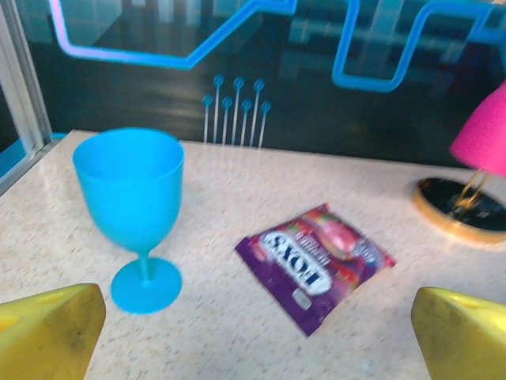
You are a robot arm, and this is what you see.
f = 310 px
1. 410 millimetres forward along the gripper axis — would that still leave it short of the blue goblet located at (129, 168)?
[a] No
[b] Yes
a
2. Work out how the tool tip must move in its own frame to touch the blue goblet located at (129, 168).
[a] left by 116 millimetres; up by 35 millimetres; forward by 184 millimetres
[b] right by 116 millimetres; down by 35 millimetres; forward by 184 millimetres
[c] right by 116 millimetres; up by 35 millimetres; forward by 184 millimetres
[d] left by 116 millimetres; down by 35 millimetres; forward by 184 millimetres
d
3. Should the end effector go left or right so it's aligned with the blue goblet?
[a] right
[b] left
b
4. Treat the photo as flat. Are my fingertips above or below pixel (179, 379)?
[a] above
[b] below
a
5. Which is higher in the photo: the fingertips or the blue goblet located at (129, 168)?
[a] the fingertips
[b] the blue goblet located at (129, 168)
b
